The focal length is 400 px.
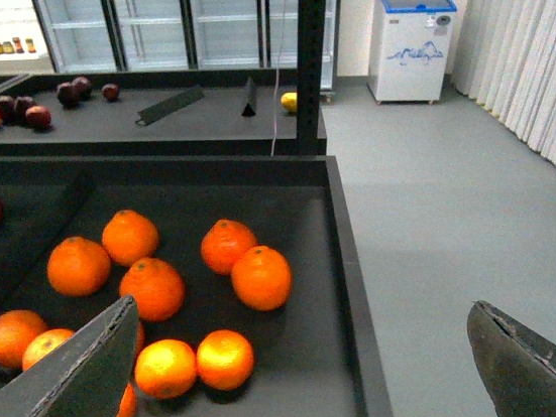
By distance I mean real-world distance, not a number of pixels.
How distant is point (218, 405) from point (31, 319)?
29.0cm

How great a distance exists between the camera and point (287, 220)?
853 mm

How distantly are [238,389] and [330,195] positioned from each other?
44.9cm

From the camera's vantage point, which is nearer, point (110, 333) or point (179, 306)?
point (110, 333)

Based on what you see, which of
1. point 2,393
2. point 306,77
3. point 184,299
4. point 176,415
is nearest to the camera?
point 2,393

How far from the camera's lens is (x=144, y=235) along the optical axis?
707 millimetres

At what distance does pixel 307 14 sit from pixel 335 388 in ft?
2.327

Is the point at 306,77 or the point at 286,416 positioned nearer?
the point at 286,416

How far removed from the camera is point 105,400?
81 millimetres

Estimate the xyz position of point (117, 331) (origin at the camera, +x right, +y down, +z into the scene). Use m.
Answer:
(-0.035, 0.027, 0.085)

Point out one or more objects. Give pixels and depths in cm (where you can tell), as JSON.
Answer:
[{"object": "small freezer", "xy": [411, 46]}, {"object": "black post", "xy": [310, 66], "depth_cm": 90.3}, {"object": "small yellow fruit", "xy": [290, 101]}]

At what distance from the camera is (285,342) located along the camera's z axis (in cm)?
57.9

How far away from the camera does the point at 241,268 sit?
0.602 metres

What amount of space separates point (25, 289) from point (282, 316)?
0.453 metres

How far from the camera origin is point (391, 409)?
0.437 m

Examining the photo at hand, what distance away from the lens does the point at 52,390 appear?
6.6cm

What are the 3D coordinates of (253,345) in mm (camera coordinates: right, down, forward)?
(-35, 199, 572)

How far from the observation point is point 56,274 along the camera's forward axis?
24.37 inches
